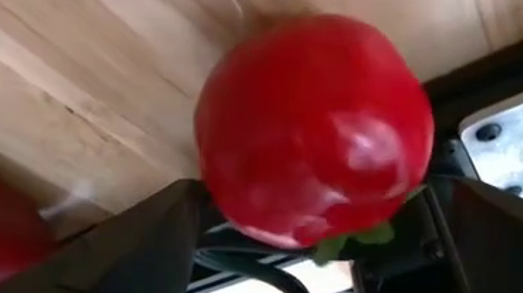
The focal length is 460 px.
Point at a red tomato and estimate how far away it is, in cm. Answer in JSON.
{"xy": [314, 113], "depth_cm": 10.9}
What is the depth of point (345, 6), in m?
0.151
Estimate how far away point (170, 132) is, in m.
0.187
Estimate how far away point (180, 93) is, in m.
0.172
